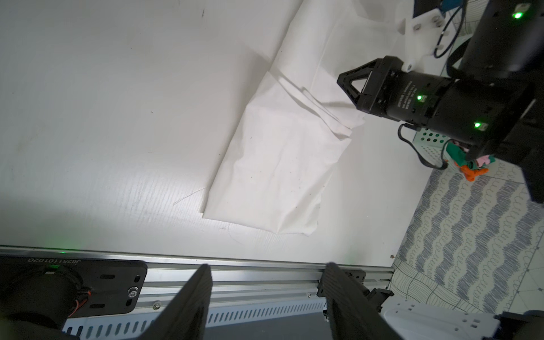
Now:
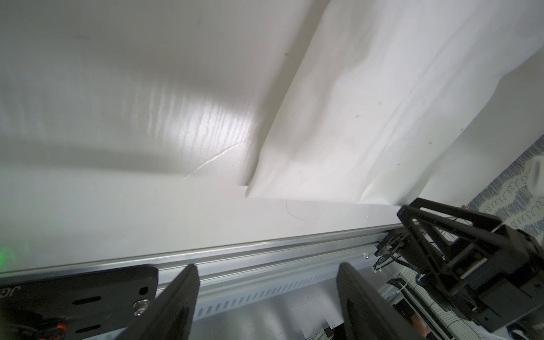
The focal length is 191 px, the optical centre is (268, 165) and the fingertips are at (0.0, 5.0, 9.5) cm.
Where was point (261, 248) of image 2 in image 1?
[218, 264]
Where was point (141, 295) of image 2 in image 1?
[134, 283]
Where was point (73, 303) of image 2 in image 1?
[100, 277]
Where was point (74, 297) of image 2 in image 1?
[102, 271]
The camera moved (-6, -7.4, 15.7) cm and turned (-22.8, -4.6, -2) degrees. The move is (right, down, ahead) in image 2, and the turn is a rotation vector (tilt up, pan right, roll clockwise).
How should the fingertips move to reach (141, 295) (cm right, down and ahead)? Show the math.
Same point in image 1: (134, 283)
Lens distortion: small
Without the rotation = (134, 283) rotated by (22.8, 4.6, 2) degrees = (169, 188)
Disparity in y = 188 − 295 = -107 px
Pixels from centre = 188 − 165 = 23 px
Depth = (focal length × move down − pixels from centre × move ahead) / disparity = (191 × (-7.4) − 23 × 15.7) / (-107) = (-1413.4 − 361.1) / (-107) = -1774.5 / (-107) = 16.6 cm
Right of the camera ≈ -11.1 cm
Down from the camera ≈ 10.7 cm
From the fingertips = (right, down, depth) − fingertips = (-11.1, 10.7, 16.6) − (0.0, 5.0, 9.5) = (-11.1, 5.7, 7.1) cm
Between the fingers? no
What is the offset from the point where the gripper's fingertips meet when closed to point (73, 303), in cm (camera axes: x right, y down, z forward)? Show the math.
Same point in image 1: (100, 277)
Lens distortion: small
Without the rotation = (100, 277) rotated by (22.8, 4.6, 2) degrees = (141, 183)
Disparity in y = 183 − 303 = -120 px
Pixels from centre = 183 − 165 = 18 px
Depth = (focal length × move down − pixels from centre × move ahead) / disparity = (191 × (-7.4) − 18 × 15.7) / (-120) = (-1413.4 − 282.6) / (-120) = -1696 / (-120) = 14.1 cm
Right of the camera ≈ -14.4 cm
Down from the camera ≈ 9.6 cm
From the fingertips = (right, down, depth) − fingertips = (-14.4, 9.6, 14.1) − (0.0, 5.0, 9.5) = (-14.4, 4.6, 4.6) cm
Between the fingers? no
